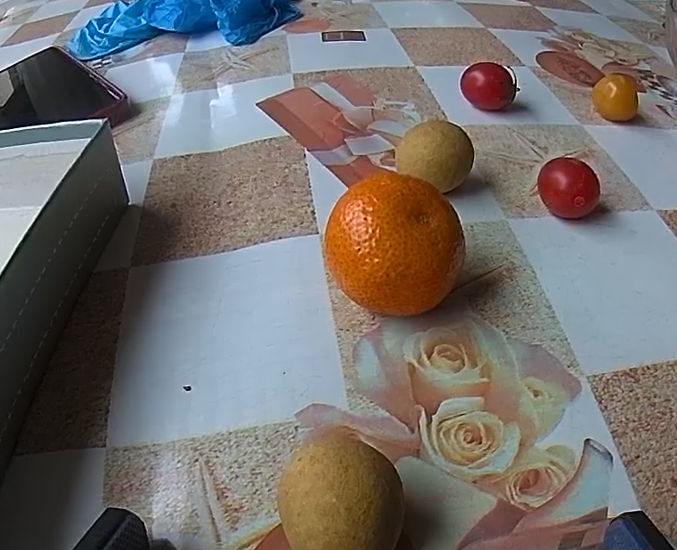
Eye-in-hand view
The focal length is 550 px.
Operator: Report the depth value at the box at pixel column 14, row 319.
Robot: about 4.9 inches
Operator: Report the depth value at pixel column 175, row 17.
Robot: about 12.8 inches
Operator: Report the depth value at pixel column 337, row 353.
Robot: about 5.6 inches
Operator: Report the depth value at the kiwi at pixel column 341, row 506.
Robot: about 3.6 inches
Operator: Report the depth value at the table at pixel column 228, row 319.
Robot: about 6.1 inches
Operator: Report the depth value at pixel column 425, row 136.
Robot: about 7.1 inches
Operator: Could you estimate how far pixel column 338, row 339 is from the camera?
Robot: about 5.8 inches
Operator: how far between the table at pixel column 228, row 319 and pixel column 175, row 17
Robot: about 10.4 inches
